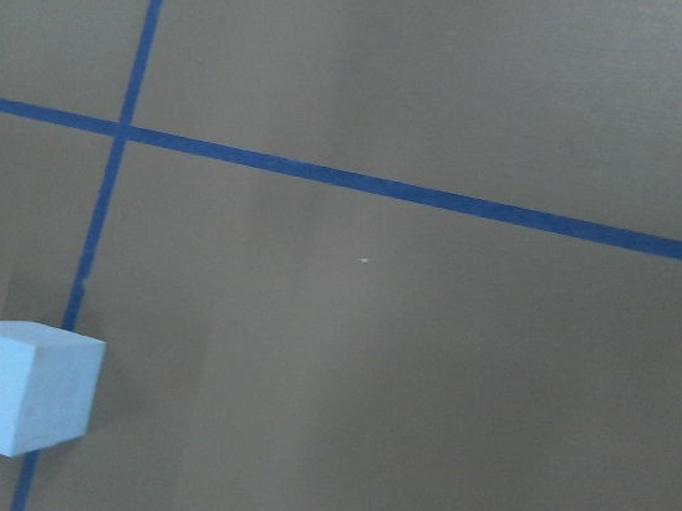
Query: How far off is the spot at pixel x=184, y=430 from whoever took this picture? Answer in a sentence.
Result: The spot at pixel x=184, y=430 sits about 13.4 in away.
Query: What's the depth to the spot at pixel x=245, y=200? Tell me briefly.
Result: Somewhere near 13.6 in.
Query: Estimate the camera's range to the spot at pixel x=434, y=239. Tell me briefly.
Result: Approximately 12.7 in.
Query: I need to know if the spot at pixel x=586, y=193 is closer than 5 in to the camera.
Result: no
Query: How far off is the spot at pixel x=554, y=485 from whoever took this picture? Tell me briefly.
Result: Approximately 11.7 in.
Query: is the spot at pixel x=113, y=168 further away than 7.3 in from cam
Result: yes
Query: What is the Euclidean distance between the spot at pixel x=245, y=200 and the spot at pixel x=636, y=448? Tell me briefly.
Result: roughly 9.9 in
